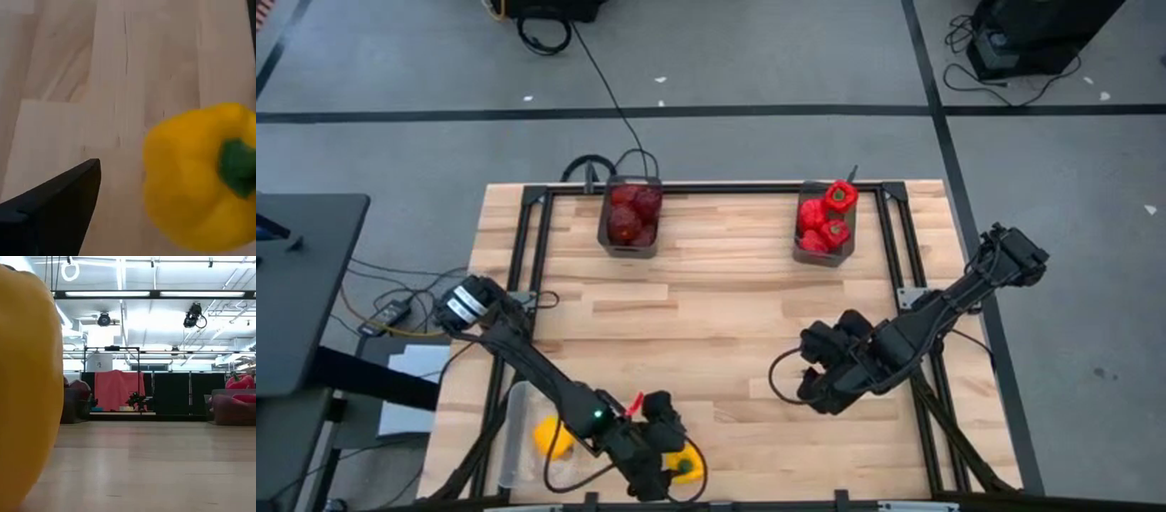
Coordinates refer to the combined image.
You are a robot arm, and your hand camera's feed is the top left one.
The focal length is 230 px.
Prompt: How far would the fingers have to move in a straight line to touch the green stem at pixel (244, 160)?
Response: 28 mm

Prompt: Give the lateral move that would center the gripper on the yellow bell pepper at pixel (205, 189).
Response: right by 9 mm

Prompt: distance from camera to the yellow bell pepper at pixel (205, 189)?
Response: 97 mm

